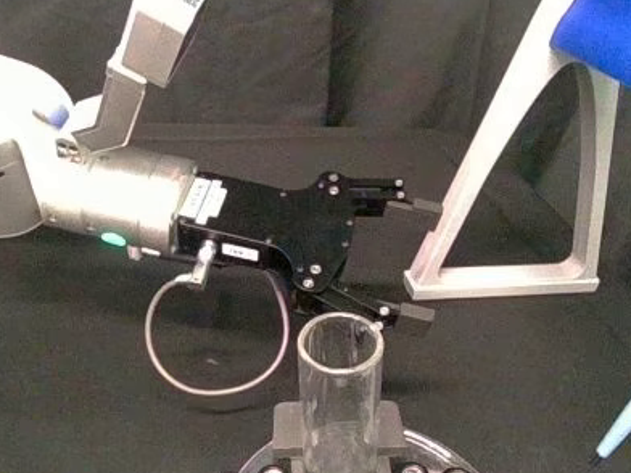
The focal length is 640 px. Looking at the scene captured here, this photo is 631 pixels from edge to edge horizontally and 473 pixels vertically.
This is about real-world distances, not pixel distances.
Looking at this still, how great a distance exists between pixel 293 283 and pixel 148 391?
0.132 m

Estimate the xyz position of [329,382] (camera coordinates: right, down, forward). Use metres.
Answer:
(0.003, 0.028, 0.124)

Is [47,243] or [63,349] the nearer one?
[63,349]

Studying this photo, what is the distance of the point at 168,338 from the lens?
1.464 feet

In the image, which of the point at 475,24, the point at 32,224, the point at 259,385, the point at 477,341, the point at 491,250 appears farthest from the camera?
the point at 475,24

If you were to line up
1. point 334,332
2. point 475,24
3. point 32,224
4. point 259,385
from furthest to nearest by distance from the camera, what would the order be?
point 475,24 > point 259,385 > point 32,224 > point 334,332

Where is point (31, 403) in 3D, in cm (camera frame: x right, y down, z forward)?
(-17.5, 10.3, 38.5)

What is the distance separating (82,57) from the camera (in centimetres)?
75.1

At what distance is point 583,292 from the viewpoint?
0.556 meters

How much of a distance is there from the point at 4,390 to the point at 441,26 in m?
0.636

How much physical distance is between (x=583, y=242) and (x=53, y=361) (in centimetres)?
42.3

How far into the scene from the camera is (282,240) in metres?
0.356

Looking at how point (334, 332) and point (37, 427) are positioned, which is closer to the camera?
point (334, 332)

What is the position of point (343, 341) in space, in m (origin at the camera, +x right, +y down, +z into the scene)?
(0.006, 0.022, 0.135)

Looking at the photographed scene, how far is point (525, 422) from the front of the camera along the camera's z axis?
1.395 ft

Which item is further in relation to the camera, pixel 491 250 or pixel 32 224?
pixel 491 250

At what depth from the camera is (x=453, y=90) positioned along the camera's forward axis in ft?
2.730

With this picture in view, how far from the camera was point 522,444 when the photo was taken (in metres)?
0.409

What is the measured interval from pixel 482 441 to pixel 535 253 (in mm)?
250

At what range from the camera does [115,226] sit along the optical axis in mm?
354

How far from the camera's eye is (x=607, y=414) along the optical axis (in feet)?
1.433

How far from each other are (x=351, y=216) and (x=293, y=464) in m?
0.241

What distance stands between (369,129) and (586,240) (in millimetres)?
360
